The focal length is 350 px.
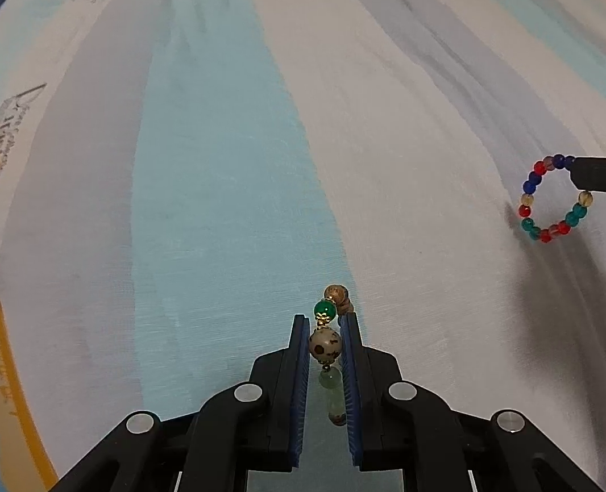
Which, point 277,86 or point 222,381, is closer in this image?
point 222,381

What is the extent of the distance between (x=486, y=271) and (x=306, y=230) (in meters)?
0.128

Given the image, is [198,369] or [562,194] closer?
[198,369]

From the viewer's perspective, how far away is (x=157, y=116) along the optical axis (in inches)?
11.67

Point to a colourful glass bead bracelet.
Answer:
(552, 201)

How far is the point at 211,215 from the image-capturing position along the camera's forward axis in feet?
0.794

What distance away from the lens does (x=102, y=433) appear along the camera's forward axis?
6.87 inches

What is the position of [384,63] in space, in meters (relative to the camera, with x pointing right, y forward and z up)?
(0.084, 0.329, 0.194)

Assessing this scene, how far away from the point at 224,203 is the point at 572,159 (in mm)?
234

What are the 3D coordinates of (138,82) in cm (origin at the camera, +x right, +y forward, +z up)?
(-18.7, 33.0, 18.2)

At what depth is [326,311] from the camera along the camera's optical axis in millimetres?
123

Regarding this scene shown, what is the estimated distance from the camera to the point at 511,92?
31.4cm

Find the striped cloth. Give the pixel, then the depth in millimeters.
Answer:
(224, 111), 295 millimeters

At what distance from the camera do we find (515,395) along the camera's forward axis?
180 mm

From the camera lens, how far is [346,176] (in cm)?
25.5

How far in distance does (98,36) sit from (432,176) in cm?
52.9

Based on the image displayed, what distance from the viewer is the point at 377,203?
0.797 ft

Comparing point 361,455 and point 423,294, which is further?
point 423,294

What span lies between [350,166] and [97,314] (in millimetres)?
214
